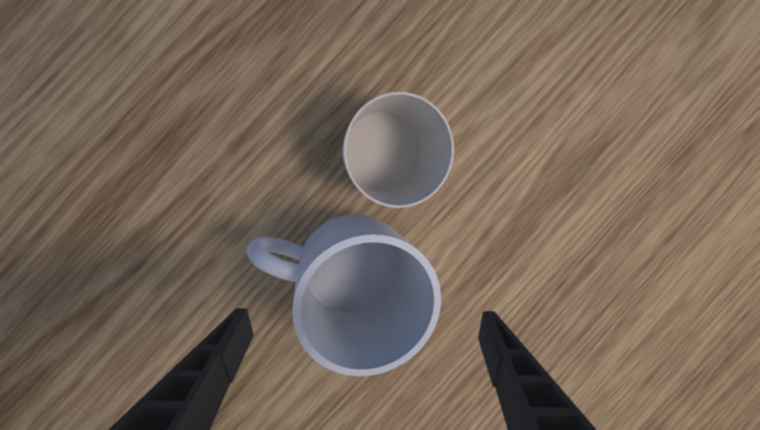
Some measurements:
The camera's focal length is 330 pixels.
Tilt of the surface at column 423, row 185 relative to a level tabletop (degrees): 86°
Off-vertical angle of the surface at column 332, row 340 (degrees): 0°
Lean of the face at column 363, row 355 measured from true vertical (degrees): 0°
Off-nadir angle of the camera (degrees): 15°
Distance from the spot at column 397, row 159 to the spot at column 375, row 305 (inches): 5 in
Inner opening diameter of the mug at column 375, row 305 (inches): 3 in
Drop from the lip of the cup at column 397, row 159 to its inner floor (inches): 2 in
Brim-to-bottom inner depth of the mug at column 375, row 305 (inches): 3 in
